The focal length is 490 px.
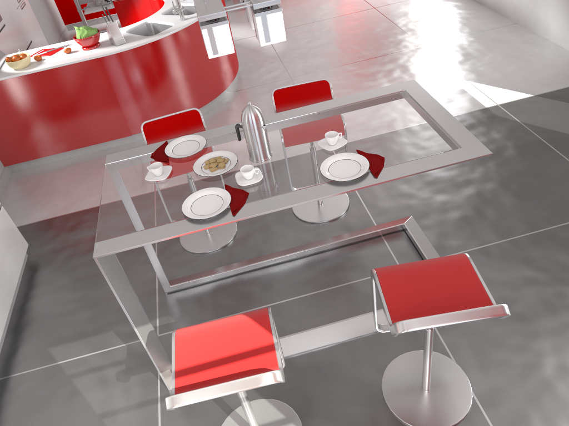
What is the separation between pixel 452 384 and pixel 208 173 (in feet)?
5.04

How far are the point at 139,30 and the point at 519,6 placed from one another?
4022 millimetres

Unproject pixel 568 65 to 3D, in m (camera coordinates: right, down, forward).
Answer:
(2.64, -1.38, 4.58)

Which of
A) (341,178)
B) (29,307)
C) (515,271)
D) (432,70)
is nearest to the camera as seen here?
(341,178)

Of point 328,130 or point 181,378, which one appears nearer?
point 181,378

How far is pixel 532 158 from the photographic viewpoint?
3.61m

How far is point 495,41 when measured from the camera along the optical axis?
520 centimetres

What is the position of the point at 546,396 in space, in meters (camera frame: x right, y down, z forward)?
(1.20, 0.84, 2.26)

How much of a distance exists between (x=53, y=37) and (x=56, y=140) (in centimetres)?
341

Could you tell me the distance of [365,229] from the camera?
3.28 metres

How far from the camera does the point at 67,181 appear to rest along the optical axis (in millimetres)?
4375

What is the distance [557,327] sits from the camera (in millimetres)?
2522

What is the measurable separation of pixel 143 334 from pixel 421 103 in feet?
5.80

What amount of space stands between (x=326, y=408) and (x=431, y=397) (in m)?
0.50

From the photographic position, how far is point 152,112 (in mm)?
4586

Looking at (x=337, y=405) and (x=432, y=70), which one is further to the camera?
(x=432, y=70)

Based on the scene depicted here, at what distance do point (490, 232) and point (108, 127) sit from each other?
340 cm

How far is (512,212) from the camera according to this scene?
10.5ft

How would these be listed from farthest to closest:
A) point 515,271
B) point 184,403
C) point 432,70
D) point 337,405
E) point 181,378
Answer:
point 432,70
point 515,271
point 337,405
point 181,378
point 184,403

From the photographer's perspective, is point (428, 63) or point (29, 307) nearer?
point (29, 307)

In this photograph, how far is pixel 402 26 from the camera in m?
5.92

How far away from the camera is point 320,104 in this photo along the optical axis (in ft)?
8.67

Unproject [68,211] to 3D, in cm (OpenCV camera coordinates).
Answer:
(-176, -2, 401)
